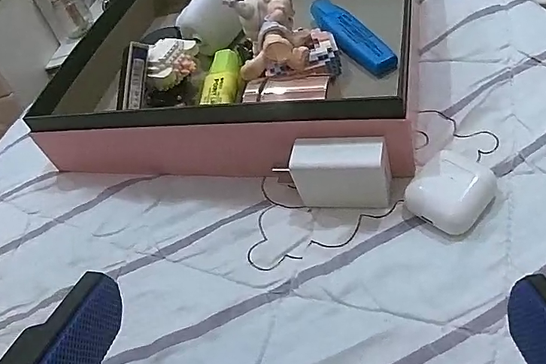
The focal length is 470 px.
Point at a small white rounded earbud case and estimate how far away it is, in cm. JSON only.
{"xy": [452, 189], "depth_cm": 23.2}
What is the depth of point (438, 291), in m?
0.21
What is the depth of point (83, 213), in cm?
30.4
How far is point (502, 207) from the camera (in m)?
0.23
